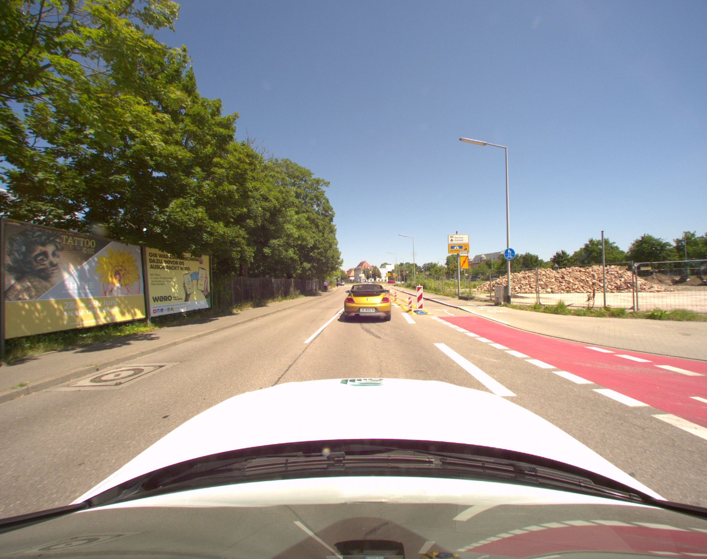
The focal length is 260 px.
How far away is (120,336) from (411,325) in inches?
355

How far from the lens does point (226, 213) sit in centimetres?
1002

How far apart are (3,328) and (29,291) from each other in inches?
35.5

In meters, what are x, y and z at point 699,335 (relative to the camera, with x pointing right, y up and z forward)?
(8.83, -1.46, 6.86)

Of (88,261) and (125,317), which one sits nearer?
(88,261)

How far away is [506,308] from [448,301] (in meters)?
5.51

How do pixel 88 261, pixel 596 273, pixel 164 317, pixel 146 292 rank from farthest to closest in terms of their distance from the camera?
pixel 596 273, pixel 164 317, pixel 146 292, pixel 88 261

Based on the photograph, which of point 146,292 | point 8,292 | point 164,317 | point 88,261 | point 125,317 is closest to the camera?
point 8,292

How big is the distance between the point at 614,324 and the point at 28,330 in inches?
636

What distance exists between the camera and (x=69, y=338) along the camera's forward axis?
6.96 metres

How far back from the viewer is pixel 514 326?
8757 mm

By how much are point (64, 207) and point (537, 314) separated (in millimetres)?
18102

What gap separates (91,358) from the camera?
5.58m

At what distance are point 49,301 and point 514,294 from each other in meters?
28.2

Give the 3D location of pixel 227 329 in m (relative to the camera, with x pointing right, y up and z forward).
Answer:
(-4.74, -1.86, 9.59)

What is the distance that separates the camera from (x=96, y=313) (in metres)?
7.76

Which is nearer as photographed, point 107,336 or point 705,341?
point 705,341

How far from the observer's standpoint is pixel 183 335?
8076 millimetres

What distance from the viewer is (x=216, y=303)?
13.7 m

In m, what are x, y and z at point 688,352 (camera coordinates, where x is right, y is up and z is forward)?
(6.84, -1.52, 5.48)

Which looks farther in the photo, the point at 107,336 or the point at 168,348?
the point at 107,336

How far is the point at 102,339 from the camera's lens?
7.37 m

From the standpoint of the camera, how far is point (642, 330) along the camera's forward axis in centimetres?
757
